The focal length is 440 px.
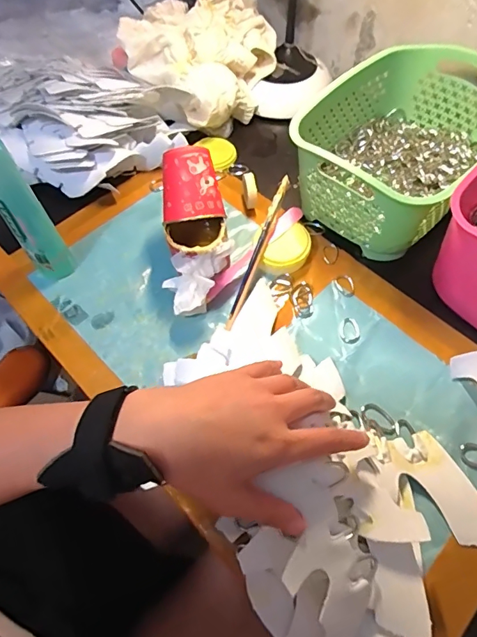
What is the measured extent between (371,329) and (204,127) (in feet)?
1.22

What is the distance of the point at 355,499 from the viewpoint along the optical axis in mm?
348

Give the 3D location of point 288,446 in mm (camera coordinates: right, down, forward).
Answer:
(34, 85, 304)

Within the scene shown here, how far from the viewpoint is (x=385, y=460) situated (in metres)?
0.39

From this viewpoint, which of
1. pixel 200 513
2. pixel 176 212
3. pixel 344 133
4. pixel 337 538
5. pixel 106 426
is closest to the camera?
pixel 106 426

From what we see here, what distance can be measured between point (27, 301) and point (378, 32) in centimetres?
60.0

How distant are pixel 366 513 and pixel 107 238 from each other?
1.377 ft

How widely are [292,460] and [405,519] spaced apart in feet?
0.37

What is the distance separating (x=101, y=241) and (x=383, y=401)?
379 mm

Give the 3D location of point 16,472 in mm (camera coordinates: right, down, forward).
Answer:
(-140, 97, 293)

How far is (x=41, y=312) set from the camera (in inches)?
19.66

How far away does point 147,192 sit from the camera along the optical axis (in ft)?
1.97

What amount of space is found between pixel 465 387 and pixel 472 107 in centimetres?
36.7

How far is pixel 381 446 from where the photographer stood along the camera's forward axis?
0.40m

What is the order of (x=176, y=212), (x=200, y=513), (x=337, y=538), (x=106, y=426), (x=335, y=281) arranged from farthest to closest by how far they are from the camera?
1. (x=335, y=281)
2. (x=176, y=212)
3. (x=200, y=513)
4. (x=337, y=538)
5. (x=106, y=426)

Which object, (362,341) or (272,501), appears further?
(362,341)

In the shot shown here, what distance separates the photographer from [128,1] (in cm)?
76.5

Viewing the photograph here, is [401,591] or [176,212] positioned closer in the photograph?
[401,591]

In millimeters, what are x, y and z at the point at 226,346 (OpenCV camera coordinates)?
(-11, 27, 437)

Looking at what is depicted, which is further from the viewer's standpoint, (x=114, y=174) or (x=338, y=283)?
(x=114, y=174)

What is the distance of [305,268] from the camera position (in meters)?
0.53

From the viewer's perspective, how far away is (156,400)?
0.30 meters

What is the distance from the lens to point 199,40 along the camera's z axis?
582mm
